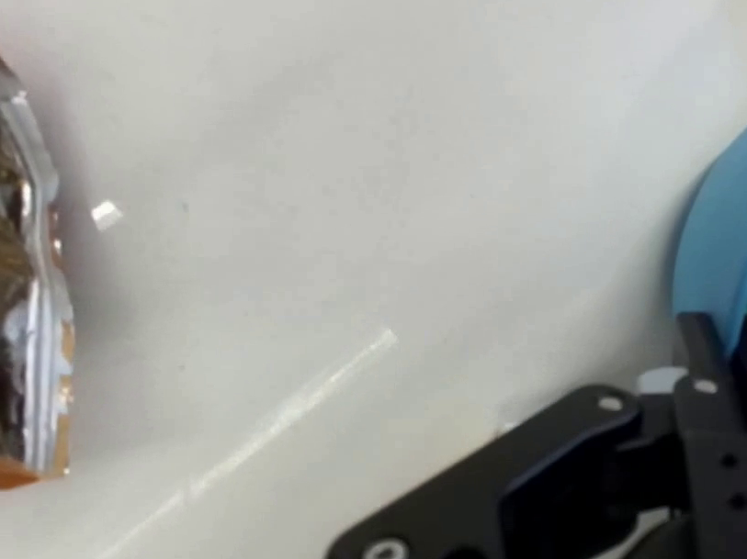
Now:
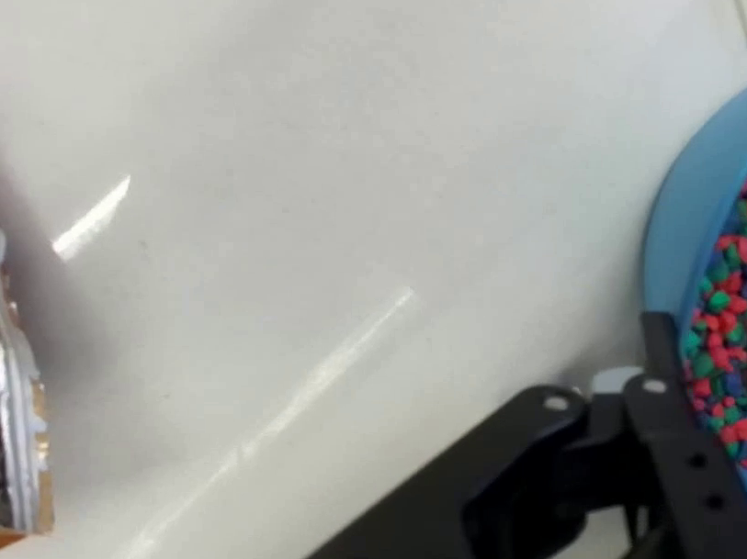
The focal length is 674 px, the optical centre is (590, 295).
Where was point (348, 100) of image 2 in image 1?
[401, 91]
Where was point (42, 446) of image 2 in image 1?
[65, 390]
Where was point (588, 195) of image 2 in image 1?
[614, 211]
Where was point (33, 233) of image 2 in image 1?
[81, 184]
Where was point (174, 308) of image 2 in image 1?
[204, 277]
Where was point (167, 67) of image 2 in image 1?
[236, 38]
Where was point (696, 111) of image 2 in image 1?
[722, 143]
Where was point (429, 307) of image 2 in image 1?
[451, 306]
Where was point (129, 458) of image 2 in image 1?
[134, 428]
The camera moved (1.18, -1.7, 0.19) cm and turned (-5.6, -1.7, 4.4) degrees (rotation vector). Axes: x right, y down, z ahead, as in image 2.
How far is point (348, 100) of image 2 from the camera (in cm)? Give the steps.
In image 1: (401, 91)
Lens distortion: small
Without the rotation = (401, 91) rotated by (5.6, 1.7, -4.4) degrees = (398, 34)
Parallax in y = 34 - 100 = -66 px
Pixels from centre = 34 - 295 = -261 px
Depth = (focal length * move down - pixels from centre * move ahead) / parallax = (674 * (-1.7) - (-261) * 0.19) / (-66) = (-1145.8 - (-49.59)) / (-66) = -1096.21 / (-66) = 16.6 cm
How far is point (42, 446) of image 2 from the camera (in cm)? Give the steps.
In image 1: (65, 390)
Lens distortion: small
Without the rotation = (65, 390) rotated by (5.6, 1.7, -4.4) degrees = (108, 360)
Parallax in y = 360 - 446 = -86 px
Pixels from centre = 360 - 295 = 65 px
Depth = (focal length * move down - pixels from centre * move ahead) / parallax = (674 * (-1.7) - 65 * 0.19) / (-86) = (-1145.8 - 12.35) / (-86) = -1158.15 / (-86) = 13.5 cm
